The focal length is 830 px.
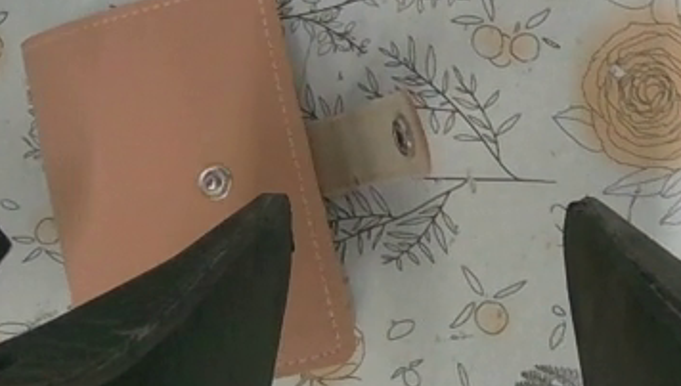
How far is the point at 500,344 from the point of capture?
23.1cm

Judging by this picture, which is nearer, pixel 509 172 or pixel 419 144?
pixel 419 144

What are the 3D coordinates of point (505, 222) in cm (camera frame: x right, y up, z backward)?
(4.7, -0.8, -23.0)

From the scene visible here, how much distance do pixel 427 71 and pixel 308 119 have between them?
3.7 centimetres

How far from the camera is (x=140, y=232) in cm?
22.6

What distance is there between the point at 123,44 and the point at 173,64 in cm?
1.5

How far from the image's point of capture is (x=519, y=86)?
227 mm

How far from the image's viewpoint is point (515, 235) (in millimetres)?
229

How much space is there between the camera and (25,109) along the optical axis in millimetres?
256

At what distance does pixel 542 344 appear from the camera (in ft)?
0.752

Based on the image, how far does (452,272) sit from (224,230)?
0.118 m

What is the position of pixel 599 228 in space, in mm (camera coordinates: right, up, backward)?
(39, -5, -122)

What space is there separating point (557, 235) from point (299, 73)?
8.7cm

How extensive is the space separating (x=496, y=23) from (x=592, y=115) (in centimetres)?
3.7

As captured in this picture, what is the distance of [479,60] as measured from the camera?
229 mm

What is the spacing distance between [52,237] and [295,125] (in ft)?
0.293

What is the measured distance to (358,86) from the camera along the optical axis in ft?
0.774

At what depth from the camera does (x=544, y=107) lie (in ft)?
0.741

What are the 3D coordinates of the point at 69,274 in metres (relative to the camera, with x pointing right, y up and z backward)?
(-0.073, -0.021, -0.238)
